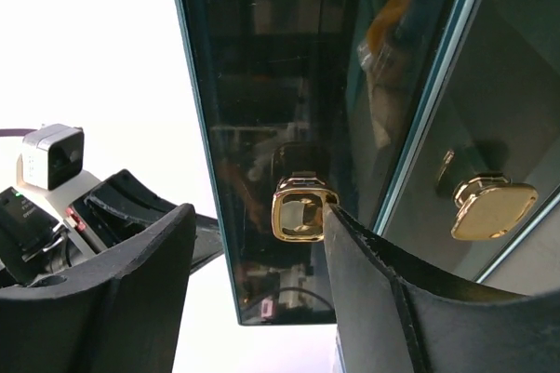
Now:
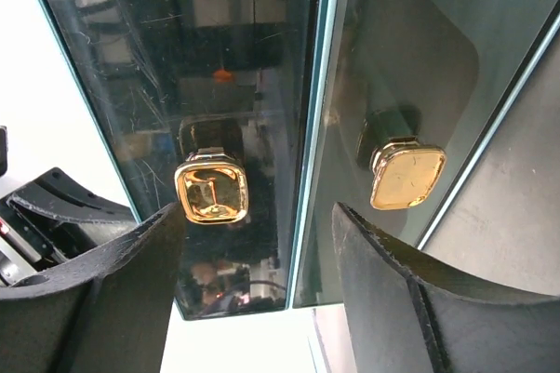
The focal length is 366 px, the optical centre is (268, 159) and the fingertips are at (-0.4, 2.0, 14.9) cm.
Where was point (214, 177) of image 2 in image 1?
[307, 200]
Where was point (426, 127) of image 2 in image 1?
[511, 164]
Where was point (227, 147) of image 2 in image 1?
[317, 170]
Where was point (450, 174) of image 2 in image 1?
[533, 209]
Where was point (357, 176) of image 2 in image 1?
[435, 204]
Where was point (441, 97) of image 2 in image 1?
[526, 135]
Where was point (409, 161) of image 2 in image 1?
[499, 198]
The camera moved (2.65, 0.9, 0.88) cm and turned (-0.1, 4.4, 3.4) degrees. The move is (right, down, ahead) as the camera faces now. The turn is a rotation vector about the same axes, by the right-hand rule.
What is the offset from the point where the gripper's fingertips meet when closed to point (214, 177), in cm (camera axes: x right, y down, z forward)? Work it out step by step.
Match in image 1: (307, 200)
Lens distortion: small
With the camera's turn undone = (307, 200) rotated by (0.1, -4.4, -3.4) degrees = (281, 198)
Disparity in x = 281 - 214 = 67 px
Pixels from centre = 281 - 268 = 13 px
Depth = (focal length * move right - pixels from centre * move ahead) / disparity = (366 * 2.65 - 13 * 0.88) / 67 = (969.9 - 11.44) / 67 = 958.46 / 67 = 14.3 cm
Right of the camera = (x - centre x) * depth / focal length = (214 - 268) * 14.3 / 366 = -2.1 cm
Down from the camera = (y - centre y) * depth / focal length = (177 - 159) * 14.3 / 366 = 0.7 cm
From the fingertips = (right, down, depth) - fingertips = (-2.1, 0.7, 14.3) - (-0.4, 2.0, 14.9) = (-1.7, -1.3, -0.6) cm
Is that point where the fingertips would close? maybe
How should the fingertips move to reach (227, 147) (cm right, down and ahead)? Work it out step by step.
Match in image 1: (317, 170)
Lens distortion: small
With the camera's turn undone = (317, 170) rotated by (0.1, -4.4, -3.4) degrees = (289, 167)
Disparity in x = 289 - 227 = 62 px
Pixels from centre = 289 - 268 = 21 px
Depth = (focal length * move right - pixels from centre * move ahead) / disparity = (366 * 2.65 - 21 * 0.88) / 62 = (969.9 - 18.48) / 62 = 951.42 / 62 = 15.3 cm
Right of the camera = (x - centre x) * depth / focal length = (227 - 268) * 15.3 / 366 = -1.7 cm
Down from the camera = (y - centre y) * depth / focal length = (147 - 159) * 15.3 / 366 = -0.5 cm
From the fingertips = (right, down, depth) - fingertips = (-1.7, -0.5, 15.3) - (-0.4, 2.0, 14.9) = (-1.3, -2.5, 0.4) cm
Is that point where the fingertips would close? no
